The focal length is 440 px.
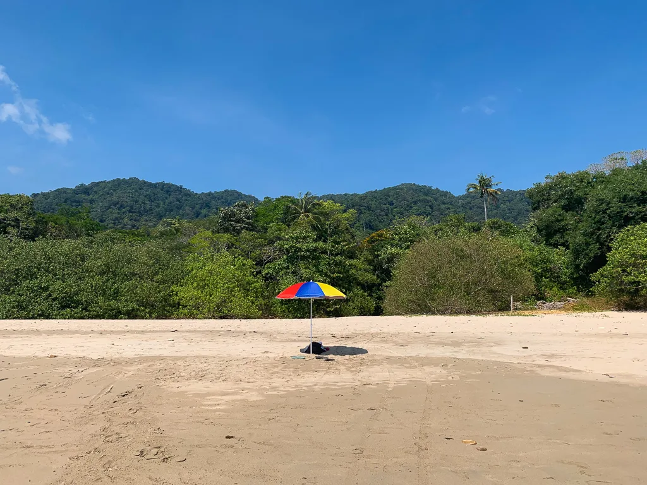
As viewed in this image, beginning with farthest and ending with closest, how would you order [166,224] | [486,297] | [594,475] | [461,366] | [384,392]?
[166,224] > [486,297] > [461,366] > [384,392] > [594,475]

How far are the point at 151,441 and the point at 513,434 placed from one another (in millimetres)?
3974

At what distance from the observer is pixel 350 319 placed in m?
17.0

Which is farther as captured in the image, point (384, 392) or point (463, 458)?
point (384, 392)

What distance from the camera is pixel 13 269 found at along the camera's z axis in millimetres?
20484

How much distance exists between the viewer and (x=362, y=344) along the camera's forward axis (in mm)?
10766

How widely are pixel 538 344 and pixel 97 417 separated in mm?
9158

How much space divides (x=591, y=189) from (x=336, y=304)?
2037 centimetres

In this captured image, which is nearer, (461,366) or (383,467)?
(383,467)

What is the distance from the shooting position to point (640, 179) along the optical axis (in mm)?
23719

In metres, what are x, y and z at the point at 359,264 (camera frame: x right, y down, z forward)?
(2.34, 1.47, 28.52)

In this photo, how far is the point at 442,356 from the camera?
9031 millimetres

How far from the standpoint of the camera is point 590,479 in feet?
12.3

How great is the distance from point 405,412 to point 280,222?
4159cm

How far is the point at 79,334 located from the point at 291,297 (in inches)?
323

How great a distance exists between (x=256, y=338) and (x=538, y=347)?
7.07m

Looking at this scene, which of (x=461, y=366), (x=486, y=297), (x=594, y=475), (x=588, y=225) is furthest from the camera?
(x=588, y=225)

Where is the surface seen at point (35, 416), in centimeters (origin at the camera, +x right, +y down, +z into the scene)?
(-368, 222, 556)

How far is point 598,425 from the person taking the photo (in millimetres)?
4934

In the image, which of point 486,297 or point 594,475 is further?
point 486,297

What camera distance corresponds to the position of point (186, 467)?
162 inches

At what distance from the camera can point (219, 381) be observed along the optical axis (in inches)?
283

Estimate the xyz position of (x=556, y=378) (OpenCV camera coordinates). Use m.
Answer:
(3.79, 2.21, 7.06)
